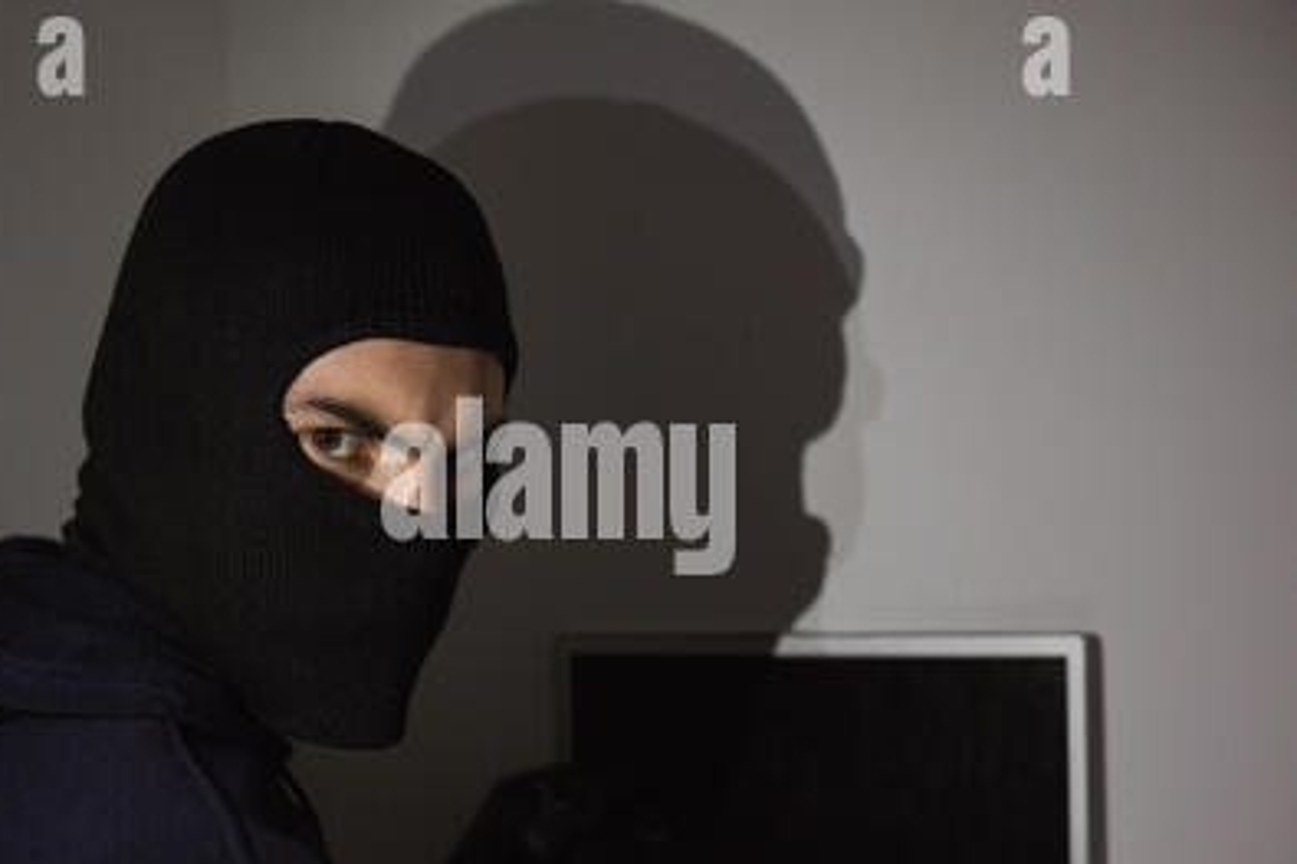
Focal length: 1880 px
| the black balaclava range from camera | 34.6 inches |
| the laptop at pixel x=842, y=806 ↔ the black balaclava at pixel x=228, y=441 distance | 17.7 inches |
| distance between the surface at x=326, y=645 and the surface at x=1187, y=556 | 19.5 inches |
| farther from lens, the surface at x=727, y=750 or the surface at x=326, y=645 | the surface at x=727, y=750 |
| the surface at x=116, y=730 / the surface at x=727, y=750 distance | 17.1 inches |
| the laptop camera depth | 44.0 inches |
